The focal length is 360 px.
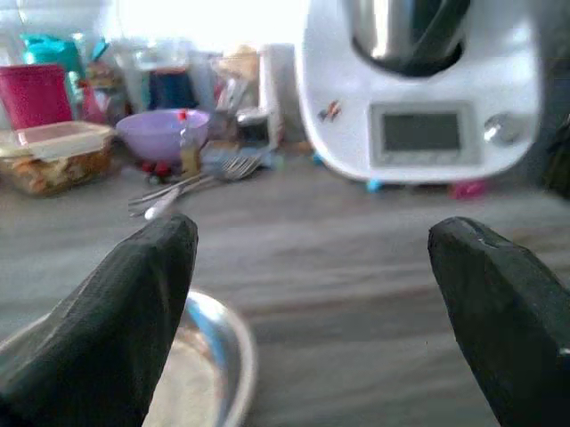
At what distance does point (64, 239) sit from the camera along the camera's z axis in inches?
13.81

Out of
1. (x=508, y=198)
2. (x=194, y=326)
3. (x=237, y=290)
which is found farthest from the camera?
(x=508, y=198)

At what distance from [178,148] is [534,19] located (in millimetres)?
491

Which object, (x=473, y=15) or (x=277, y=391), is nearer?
(x=277, y=391)

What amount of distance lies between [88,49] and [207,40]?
8.13 inches

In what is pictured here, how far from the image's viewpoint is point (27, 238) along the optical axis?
0.356 metres

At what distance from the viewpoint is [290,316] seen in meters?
0.240

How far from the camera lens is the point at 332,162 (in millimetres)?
424

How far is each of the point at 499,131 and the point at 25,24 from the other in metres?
0.780

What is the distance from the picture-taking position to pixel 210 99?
25.64 inches

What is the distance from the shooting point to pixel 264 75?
0.610 meters

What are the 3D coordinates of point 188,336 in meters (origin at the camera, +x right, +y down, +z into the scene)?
(-0.057, 0.077, 0.214)

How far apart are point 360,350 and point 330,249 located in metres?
0.115

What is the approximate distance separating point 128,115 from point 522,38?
24.45 inches

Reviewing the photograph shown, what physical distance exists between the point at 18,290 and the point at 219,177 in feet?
0.852

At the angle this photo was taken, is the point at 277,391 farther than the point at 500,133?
No

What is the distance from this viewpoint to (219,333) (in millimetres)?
199

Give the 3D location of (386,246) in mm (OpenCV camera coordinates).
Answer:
(89, 34, 315)

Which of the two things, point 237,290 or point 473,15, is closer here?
point 237,290

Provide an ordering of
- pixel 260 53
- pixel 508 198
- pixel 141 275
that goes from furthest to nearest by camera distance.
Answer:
pixel 260 53, pixel 508 198, pixel 141 275

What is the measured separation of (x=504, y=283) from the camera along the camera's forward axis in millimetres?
68

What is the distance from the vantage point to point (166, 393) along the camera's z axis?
0.186 metres

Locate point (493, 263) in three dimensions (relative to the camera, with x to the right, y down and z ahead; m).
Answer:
(0.041, 0.011, 0.071)
